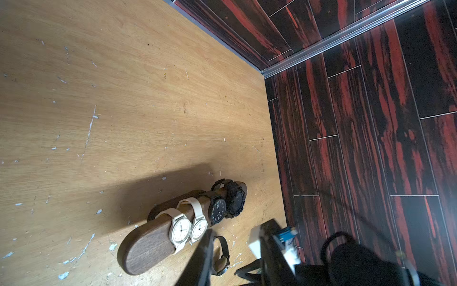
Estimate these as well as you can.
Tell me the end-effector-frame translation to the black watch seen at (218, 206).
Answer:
1.1in left / 5.4in down / 5.8in forward
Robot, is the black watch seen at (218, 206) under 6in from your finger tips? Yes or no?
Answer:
no
